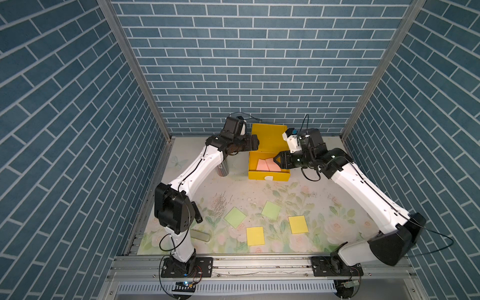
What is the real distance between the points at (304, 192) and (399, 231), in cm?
58.0
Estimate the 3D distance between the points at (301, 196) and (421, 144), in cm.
53.4
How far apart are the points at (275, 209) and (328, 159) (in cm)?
49.1
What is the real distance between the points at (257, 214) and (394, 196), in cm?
63.8
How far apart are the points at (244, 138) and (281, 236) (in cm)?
47.4
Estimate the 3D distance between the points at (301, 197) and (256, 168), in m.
0.303
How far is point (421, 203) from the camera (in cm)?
71.0
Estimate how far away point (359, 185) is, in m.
0.472
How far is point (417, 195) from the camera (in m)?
0.736
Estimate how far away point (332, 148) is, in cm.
118.7
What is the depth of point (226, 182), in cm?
101.9
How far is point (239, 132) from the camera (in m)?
0.677
